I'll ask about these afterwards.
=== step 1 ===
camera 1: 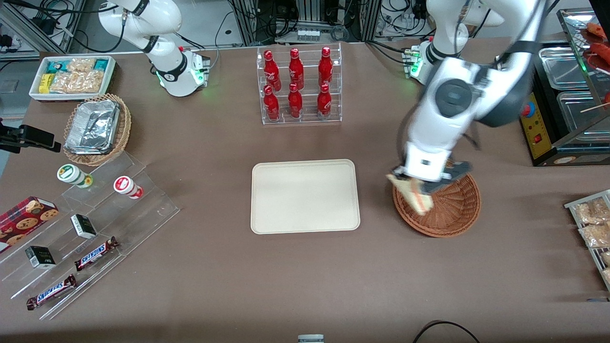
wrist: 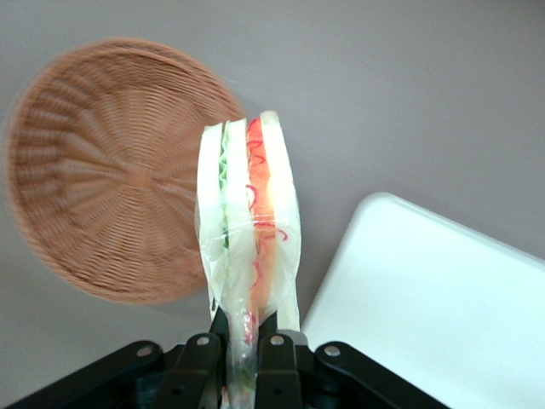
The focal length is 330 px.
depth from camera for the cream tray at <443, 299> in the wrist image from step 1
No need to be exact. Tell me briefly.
About 42 cm.

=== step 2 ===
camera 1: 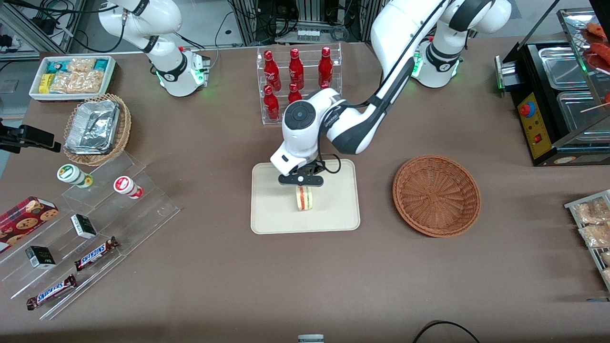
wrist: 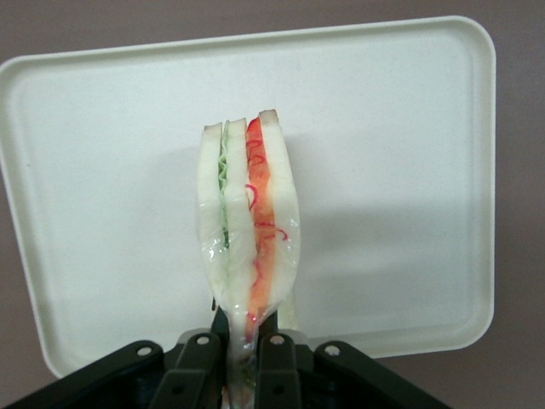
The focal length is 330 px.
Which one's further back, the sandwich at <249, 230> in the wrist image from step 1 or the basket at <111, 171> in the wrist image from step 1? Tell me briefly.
The basket is more distant.

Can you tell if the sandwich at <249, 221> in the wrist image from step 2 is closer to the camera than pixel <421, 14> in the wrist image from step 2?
Yes

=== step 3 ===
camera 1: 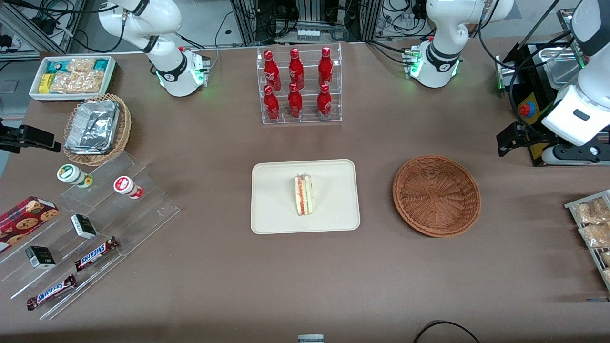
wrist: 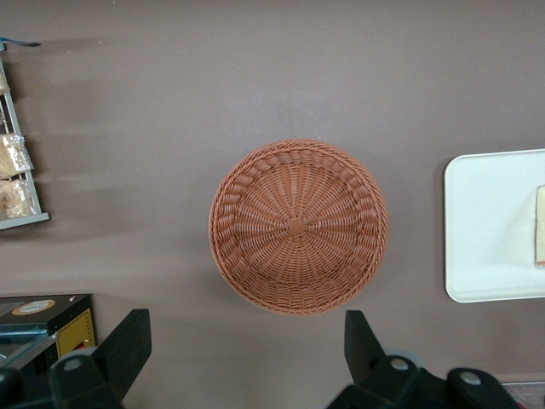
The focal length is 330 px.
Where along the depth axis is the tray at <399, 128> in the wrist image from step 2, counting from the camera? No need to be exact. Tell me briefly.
Estimated at 26 cm.

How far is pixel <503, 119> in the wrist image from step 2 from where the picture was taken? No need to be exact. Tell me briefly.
Close to 26 cm.

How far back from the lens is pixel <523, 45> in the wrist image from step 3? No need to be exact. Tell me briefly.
Somewhere near 54 cm.

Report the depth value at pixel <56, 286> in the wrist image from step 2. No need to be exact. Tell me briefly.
The depth is 28 cm.

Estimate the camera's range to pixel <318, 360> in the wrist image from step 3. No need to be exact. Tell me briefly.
I'd estimate 63 cm.

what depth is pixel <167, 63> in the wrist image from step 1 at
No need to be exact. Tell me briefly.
Looks like 35 cm.

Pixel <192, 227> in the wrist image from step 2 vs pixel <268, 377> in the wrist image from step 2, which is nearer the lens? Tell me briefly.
Pixel <268, 377> in the wrist image from step 2.

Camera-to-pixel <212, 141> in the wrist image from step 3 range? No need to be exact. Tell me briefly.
58 cm.

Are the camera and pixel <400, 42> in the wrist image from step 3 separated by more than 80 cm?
No

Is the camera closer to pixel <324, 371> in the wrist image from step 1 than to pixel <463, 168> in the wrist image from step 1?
Yes

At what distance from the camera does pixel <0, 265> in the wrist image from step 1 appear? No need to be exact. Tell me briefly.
Maybe 44 cm.

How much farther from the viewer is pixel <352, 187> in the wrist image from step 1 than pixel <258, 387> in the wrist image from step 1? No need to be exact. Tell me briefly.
Something like 32 cm.

